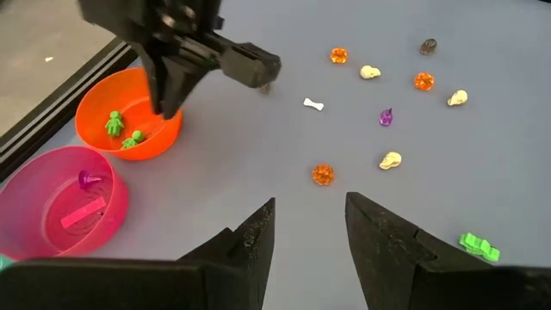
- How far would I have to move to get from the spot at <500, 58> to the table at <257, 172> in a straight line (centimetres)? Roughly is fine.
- 36 cm
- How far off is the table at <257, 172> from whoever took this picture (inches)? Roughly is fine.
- 12 in
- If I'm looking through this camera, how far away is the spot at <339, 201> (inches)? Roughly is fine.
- 12 in
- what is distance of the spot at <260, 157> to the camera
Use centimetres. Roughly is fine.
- 33 cm
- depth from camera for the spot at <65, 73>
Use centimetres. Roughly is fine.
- 155 cm
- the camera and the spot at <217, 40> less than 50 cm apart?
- yep
